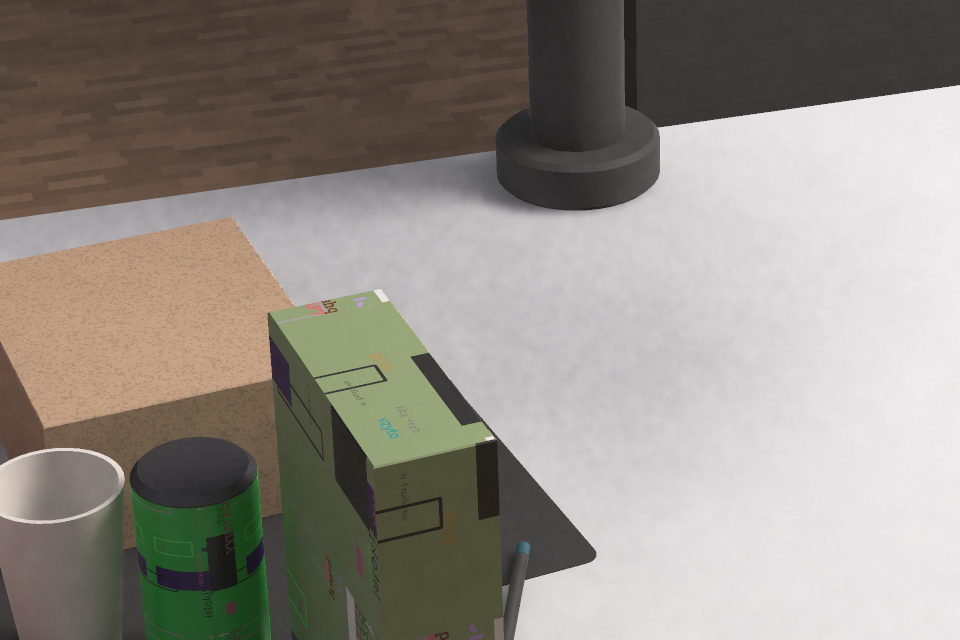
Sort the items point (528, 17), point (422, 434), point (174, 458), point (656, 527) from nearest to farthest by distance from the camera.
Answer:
1. point (422, 434)
2. point (174, 458)
3. point (656, 527)
4. point (528, 17)

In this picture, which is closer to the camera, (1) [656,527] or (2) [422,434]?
(2) [422,434]

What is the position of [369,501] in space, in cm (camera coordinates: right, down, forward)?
(-5.1, 8.4, 137.9)

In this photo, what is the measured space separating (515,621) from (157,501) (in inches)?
8.56

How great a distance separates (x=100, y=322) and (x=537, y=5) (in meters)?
0.43

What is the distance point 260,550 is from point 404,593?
0.575 ft

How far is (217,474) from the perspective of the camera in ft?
5.02

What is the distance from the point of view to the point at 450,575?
140.5 centimetres

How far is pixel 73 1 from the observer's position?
13.014 feet

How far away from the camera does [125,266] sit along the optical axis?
1.80 meters

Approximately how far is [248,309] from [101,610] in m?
0.25

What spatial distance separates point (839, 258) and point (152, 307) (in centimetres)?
48.6

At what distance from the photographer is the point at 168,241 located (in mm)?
1831

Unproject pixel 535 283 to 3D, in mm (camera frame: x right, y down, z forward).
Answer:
(37, -24, 1961)

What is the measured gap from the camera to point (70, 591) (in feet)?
5.09

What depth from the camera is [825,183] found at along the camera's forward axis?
81.74 inches

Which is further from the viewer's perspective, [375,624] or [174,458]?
[174,458]

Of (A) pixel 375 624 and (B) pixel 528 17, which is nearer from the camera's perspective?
(A) pixel 375 624

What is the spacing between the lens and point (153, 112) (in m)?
3.65

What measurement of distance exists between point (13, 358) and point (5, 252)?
328 millimetres

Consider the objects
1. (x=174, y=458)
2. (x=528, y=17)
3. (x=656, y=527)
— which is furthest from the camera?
(x=528, y=17)

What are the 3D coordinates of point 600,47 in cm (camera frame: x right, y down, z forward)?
(8.2, -18.5, 201.9)

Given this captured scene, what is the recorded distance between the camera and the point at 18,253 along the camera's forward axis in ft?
6.64
